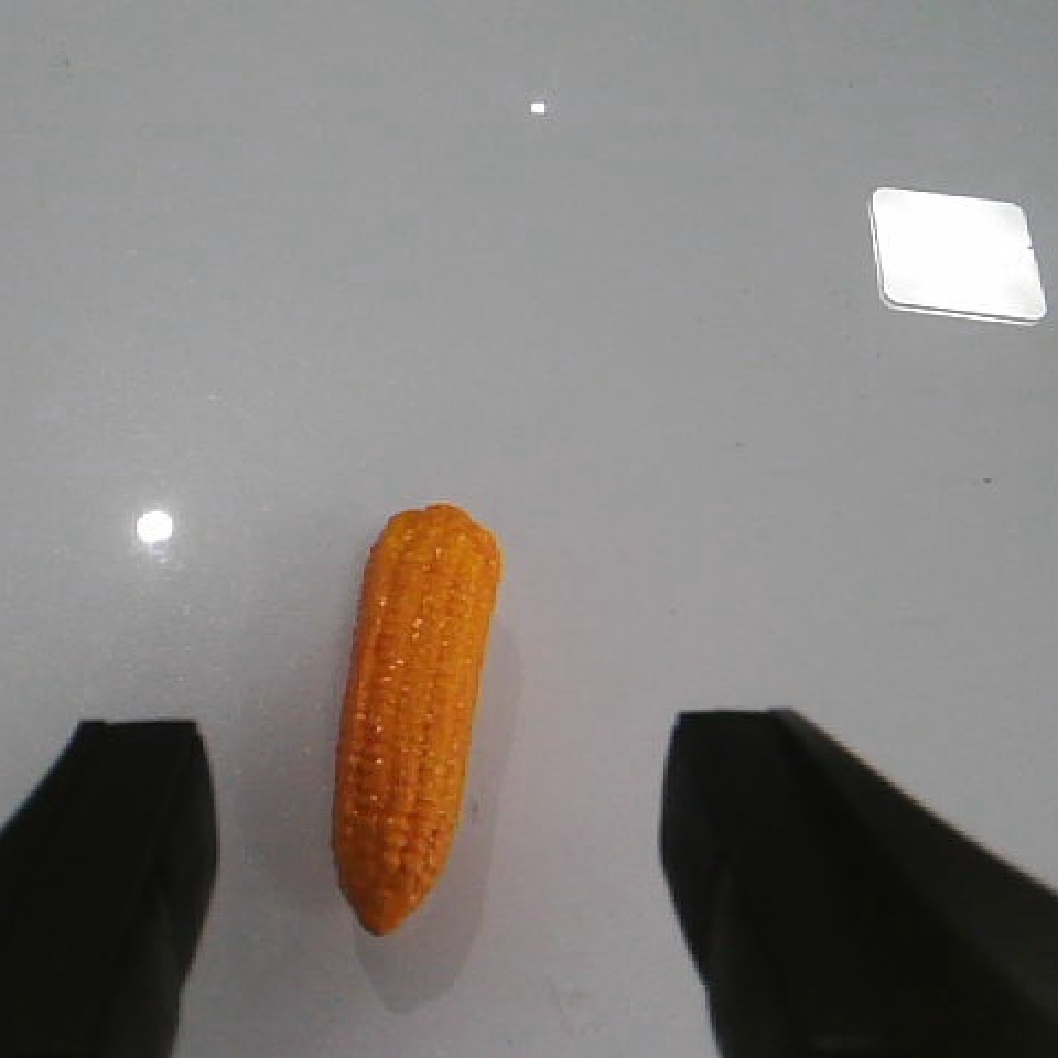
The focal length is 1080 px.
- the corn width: 40mm
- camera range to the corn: 357mm
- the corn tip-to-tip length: 136mm
